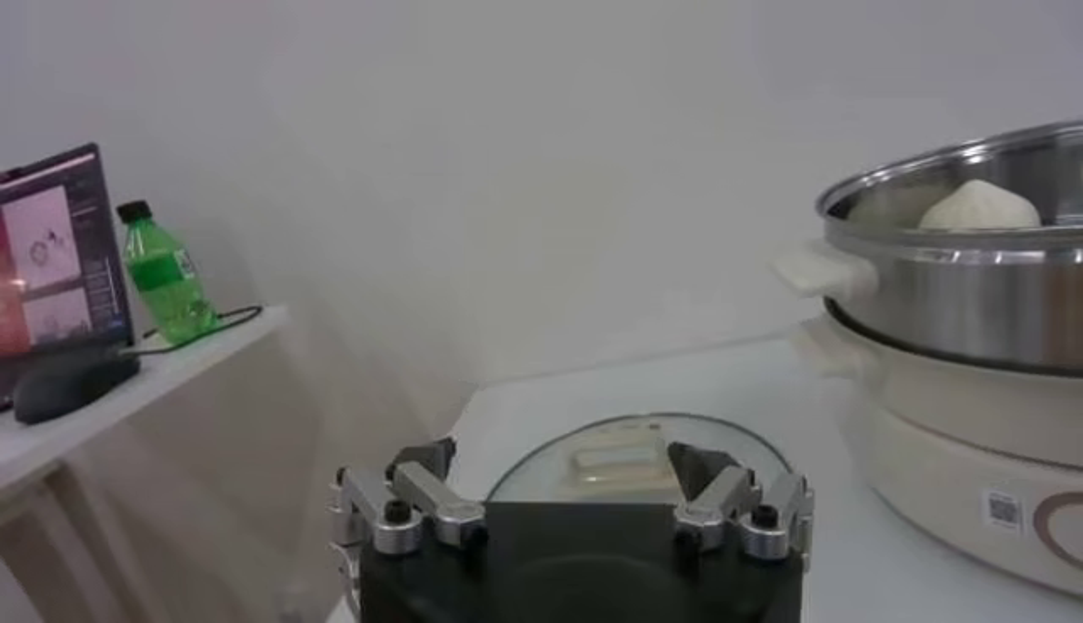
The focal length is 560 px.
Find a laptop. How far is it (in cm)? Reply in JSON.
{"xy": [60, 246], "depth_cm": 71.2}
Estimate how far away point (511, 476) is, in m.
0.581
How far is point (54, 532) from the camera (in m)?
1.142
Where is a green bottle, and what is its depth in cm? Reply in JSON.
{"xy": [166, 270], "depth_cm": 62.3}
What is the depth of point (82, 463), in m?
1.106
